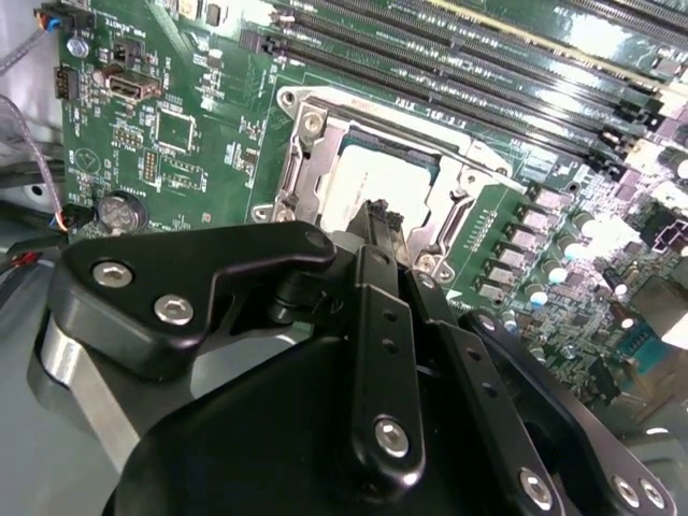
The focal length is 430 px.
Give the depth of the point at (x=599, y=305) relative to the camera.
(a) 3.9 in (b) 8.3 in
b
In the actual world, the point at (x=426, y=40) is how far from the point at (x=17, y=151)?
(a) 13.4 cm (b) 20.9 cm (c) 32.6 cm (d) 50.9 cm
b
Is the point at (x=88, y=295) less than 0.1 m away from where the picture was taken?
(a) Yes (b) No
a
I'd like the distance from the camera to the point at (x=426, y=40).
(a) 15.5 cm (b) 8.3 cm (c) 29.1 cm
a
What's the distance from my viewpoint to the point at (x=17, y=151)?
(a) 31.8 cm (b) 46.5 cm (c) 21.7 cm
c
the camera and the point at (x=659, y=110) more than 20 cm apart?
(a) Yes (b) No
b
